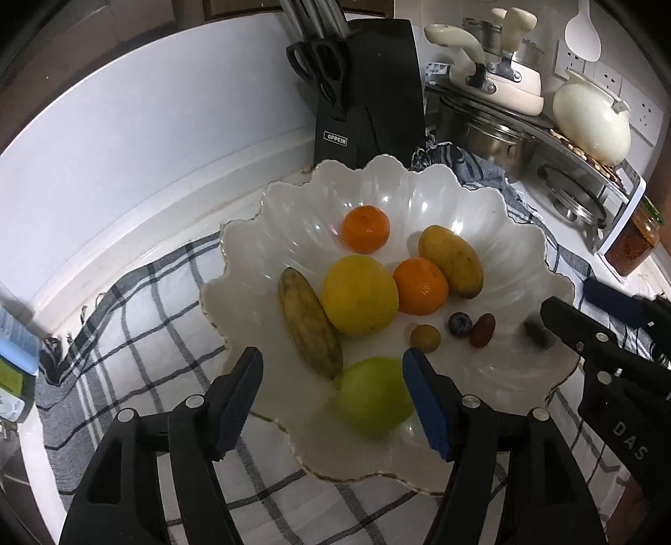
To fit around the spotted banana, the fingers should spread 30 mm.
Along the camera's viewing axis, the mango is 201 mm out.
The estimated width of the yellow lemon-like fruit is 53 mm.
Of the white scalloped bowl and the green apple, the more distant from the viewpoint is the white scalloped bowl.
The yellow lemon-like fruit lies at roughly 169 mm from the camera.
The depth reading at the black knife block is 213 mm.
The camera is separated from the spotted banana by 180 mm.
